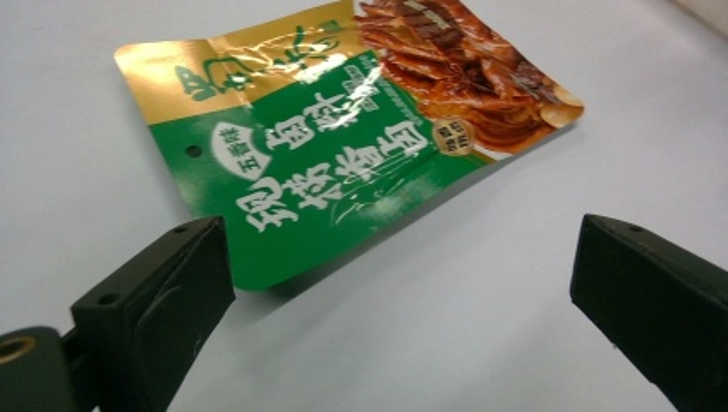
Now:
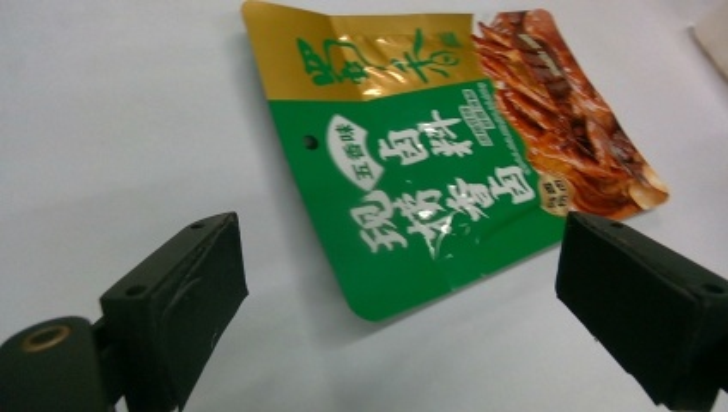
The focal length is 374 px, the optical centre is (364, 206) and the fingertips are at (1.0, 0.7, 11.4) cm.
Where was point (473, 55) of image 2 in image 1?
[354, 34]
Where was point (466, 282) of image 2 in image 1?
[364, 240]
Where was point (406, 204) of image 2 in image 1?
[297, 183]
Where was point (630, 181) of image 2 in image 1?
[540, 104]
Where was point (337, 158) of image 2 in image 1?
[222, 159]
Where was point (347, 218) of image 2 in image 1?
[233, 208]
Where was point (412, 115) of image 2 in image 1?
[297, 103]
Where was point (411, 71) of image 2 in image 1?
[292, 65]
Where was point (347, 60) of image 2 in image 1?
[229, 73]
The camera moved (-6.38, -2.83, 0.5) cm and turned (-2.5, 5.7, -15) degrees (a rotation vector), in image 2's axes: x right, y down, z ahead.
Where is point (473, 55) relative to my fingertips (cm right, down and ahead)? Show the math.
Same point in image 1: (354, 34)
Lens distortion: small
With the camera's turn undone = (354, 34) rotated by (2.5, -5.7, 15) degrees = (365, 12)
Parallax in x = 365 - 473 = -108 px
Pixels from centre = 365 - 364 = 1 px
Depth = (focal length × move right - pixels from centre × move ahead) / parallax = (374 × (-6.38) - 1 × 0.5) / (-108) = (-2386.12 - 0.5) / (-108) = -2386.62 / (-108) = 22.1 cm
Right of the camera = (x - centre x) × depth / focal length = (473 - 364) × 22.1 / 374 = 6.4 cm
Down from the camera = (y - centre y) × depth / focal length = (55 - 206) × 22.1 / 374 = -8.9 cm
Offset = (right, down, depth) - fingertips = (6.4, -8.9, 22.1) - (1.0, 0.7, 11.4) = (5.4, -9.6, 10.7) cm
Is that point where the fingertips would close? no
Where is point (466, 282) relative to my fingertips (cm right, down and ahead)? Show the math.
Same point in image 1: (364, 240)
Lens distortion: small
With the camera's turn undone = (364, 240) rotated by (2.5, -5.7, 15) degrees = (320, 218)
Parallax in x = 320 - 466 = -146 px
Pixels from centre = 320 - 364 = -44 px
Depth = (focal length × move right - pixels from centre × move ahead) / parallax = (374 × (-6.38) - (-44) × 0.5) / (-146) = (-2386.12 - (-22)) / (-146) = -2364.12 / (-146) = 16.2 cm
Right of the camera = (x - centre x) × depth / focal length = (466 - 364) × 16.2 / 374 = 4.4 cm
Down from the camera = (y - centre y) × depth / focal length = (282 - 206) × 16.2 / 374 = 3.3 cm
Offset = (right, down, depth) - fingertips = (4.4, 3.3, 16.2) - (1.0, 0.7, 11.4) = (3.4, 2.6, 4.8) cm
Is that point where the fingertips would close? no
